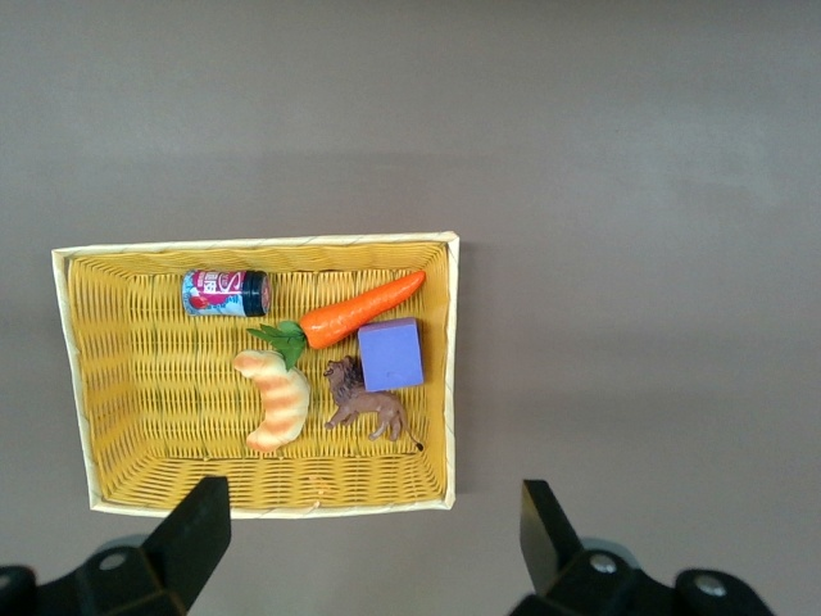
Operator: Can you measure the yellow basket near (167, 411) to the purple block near (389, 343) (mm)? Digits only.
Robot: 280
Operator: how wide is the purple block, more than 30 mm? Write 1 for yes and 0 for no.
Robot: 1
Operator: Is the width of the yellow basket above 600 mm? Write 1 for yes and 0 for no.
Robot: 0
